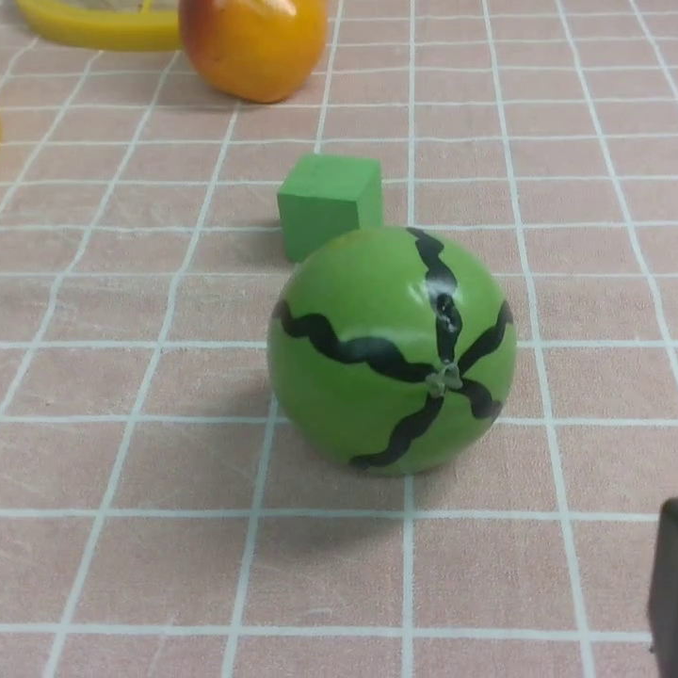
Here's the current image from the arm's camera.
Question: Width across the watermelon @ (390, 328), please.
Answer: The watermelon @ (390, 328): about 7.2 cm.

